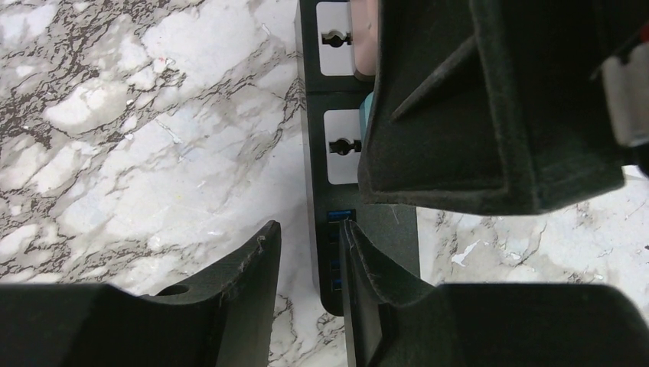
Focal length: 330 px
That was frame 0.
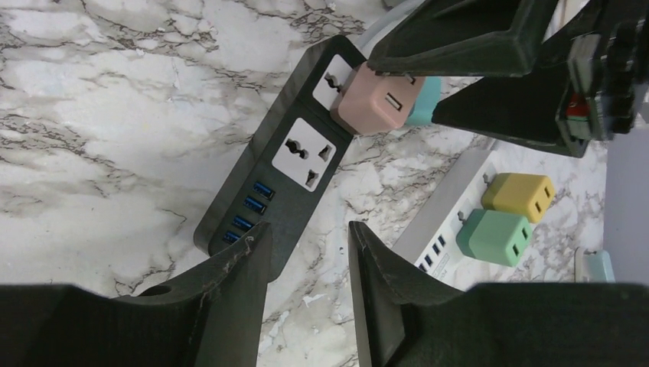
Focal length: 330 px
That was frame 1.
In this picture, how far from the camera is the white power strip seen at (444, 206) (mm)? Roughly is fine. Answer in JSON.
{"estimate_mm": 294}
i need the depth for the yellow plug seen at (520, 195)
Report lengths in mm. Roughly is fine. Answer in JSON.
{"estimate_mm": 283}
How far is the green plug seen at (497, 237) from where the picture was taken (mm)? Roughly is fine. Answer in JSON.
{"estimate_mm": 266}
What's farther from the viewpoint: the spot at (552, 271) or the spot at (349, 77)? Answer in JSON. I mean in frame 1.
{"estimate": "spot at (552, 271)"}
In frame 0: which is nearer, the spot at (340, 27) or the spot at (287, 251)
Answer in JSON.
{"estimate": "spot at (340, 27)"}
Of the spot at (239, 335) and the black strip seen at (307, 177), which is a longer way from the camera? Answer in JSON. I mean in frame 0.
{"estimate": "black strip seen at (307, 177)"}
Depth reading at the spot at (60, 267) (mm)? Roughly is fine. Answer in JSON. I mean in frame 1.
{"estimate_mm": 162}
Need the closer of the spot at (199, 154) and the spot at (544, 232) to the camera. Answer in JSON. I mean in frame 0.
{"estimate": "spot at (199, 154)"}
